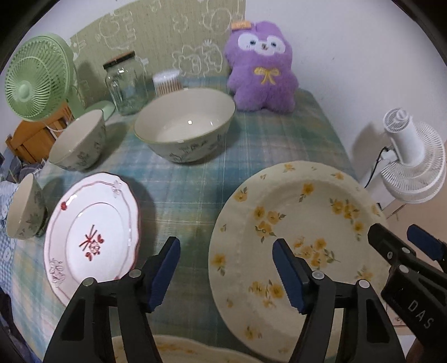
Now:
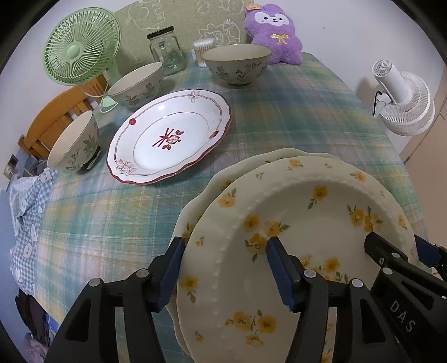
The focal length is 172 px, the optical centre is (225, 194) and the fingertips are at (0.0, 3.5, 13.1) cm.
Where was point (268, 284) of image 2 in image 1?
out of view
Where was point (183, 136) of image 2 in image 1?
[102, 247]
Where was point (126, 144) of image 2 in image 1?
[59, 236]
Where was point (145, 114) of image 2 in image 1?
[75, 197]
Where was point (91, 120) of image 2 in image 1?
[30, 195]
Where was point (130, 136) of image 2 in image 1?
[62, 226]
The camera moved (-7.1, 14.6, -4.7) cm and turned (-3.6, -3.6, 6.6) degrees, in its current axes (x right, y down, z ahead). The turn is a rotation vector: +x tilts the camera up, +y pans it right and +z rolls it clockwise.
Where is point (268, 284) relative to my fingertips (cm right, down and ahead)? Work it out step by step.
Match in image 1: out of view, so can't triangulate
Depth by eye ~ 11.5 cm
Right of the camera ~ 3.3 cm
Down from the camera ~ 6.9 cm
From the fingertips = (right, down, depth) - fingertips = (3.3, 6.9, 11.5) - (0.0, 3.5, 13.1) = (3.3, 3.4, -1.6) cm
Between the fingers? no
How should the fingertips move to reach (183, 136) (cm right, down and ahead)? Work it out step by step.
Match in image 1: (102, 247)
Lens distortion: too large to triangulate
Depth by eye ~ 21.7 cm
Right of the camera ~ -5.7 cm
Down from the camera ~ -7.8 cm
From the fingertips = (right, down, depth) - fingertips = (-5.7, -7.8, 21.7) - (0.0, 3.5, 13.1) = (-5.7, -11.3, 8.6) cm
Between the fingers? no
